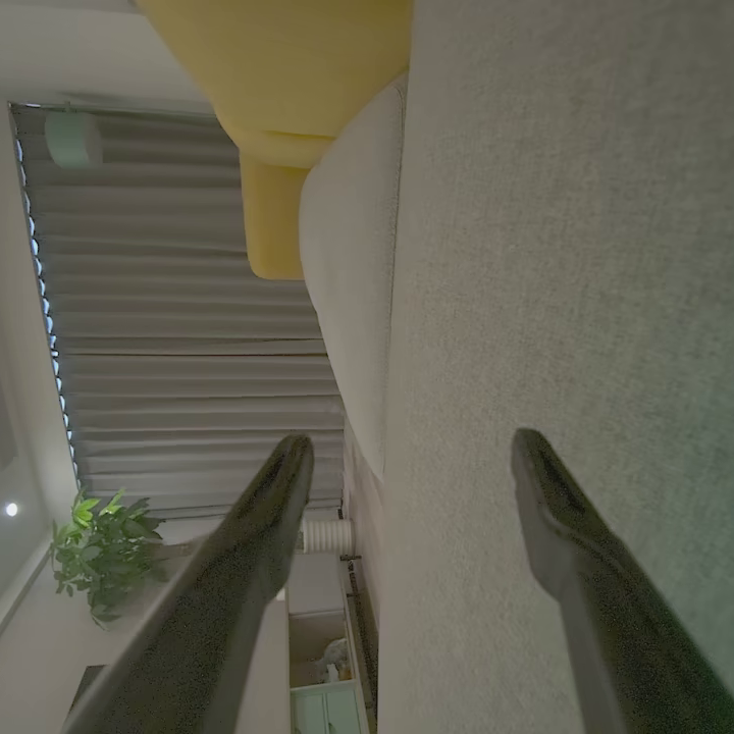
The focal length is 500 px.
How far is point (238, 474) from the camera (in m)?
4.158
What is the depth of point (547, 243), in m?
0.158
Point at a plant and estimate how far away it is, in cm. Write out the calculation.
Pixel: (103, 551)
Edge pixels: (70, 594), (145, 501)
Apparent size = sqrt((145 - 70)^2 + (594 - 501)^2) = 119 px
Real size ≈ 74.5 cm
Distance from the camera = focal length * real size / apparent size = 500 * 74.5 / 119 = 313.0 cm
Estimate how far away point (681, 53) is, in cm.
10.8
